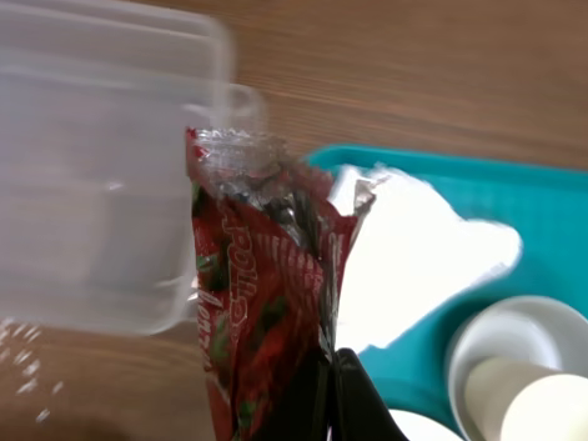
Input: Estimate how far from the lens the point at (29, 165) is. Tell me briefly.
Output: It's roughly 339 millimeters from the lens.
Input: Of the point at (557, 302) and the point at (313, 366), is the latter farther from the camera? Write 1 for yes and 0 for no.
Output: 0
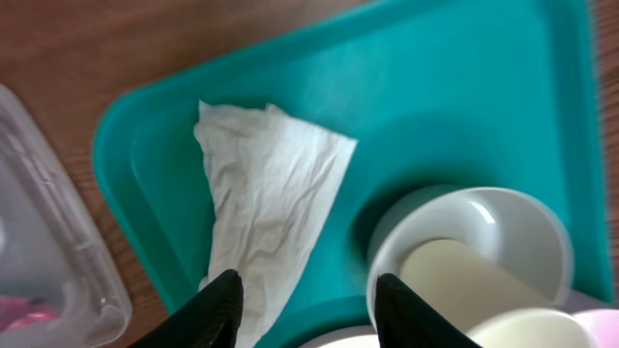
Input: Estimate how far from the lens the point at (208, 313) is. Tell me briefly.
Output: It's roughly 66 millimeters from the lens.
